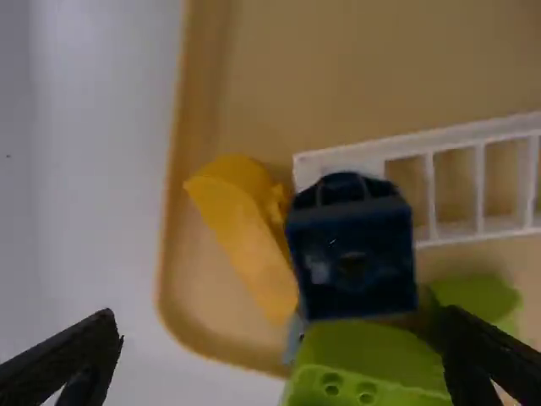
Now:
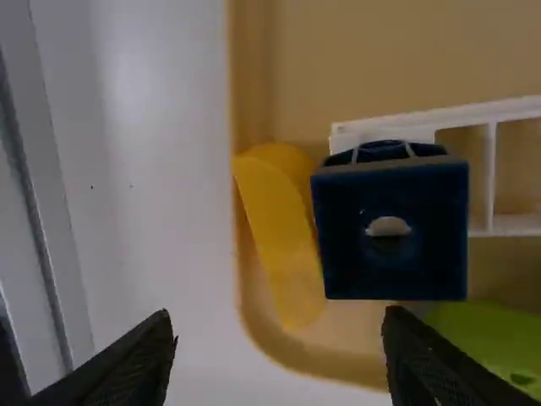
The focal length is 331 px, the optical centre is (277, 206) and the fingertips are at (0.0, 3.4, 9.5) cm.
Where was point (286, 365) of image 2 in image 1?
[196, 351]
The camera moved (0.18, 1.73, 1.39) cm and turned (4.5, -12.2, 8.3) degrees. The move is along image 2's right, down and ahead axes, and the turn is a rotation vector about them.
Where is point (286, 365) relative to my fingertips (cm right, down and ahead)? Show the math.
In image 1: (196, 351)
Lens distortion: small
With the camera's turn undone = (196, 351) rotated by (-4.5, 12.2, -8.3) degrees = (290, 385)
Disparity in y = 385 - 365 = 20 px
Pixels from centre = 385 - 206 = 179 px
Depth = (focal length × move down - pixels from centre × move ahead) / disparity = (331 × 1.73 - 179 × 1.39) / 20 = (572.63 - 248.81) / 20 = 323.82 / 20 = 16.2 cm
Right of the camera = (x - centre x) × depth / focal length = (286 - 277) × 16.2 / 331 = 0.4 cm
Down from the camera = (y - centre y) × depth / focal length = (365 - 206) × 16.2 / 331 = 7.8 cm
Offset = (right, down, depth) - fingertips = (0.4, 7.8, 16.2) - (0.0, 3.4, 9.5) = (0.4, 4.4, 6.7) cm
Would closing now pinch that exact spot? no
